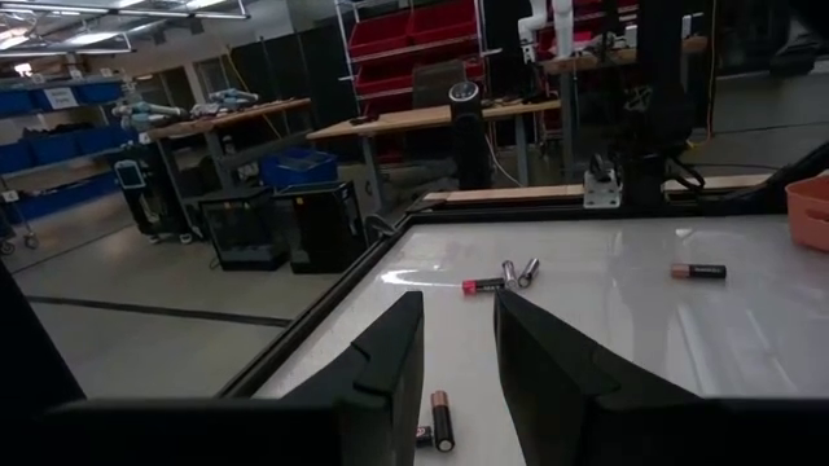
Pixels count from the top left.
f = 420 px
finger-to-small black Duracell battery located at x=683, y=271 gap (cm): 42.7
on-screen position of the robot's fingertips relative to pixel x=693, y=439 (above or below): above
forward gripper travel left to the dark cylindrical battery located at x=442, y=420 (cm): 14.6
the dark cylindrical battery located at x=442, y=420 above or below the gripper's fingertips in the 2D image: below
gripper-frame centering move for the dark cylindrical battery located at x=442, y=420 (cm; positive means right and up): 0.8, -17.5
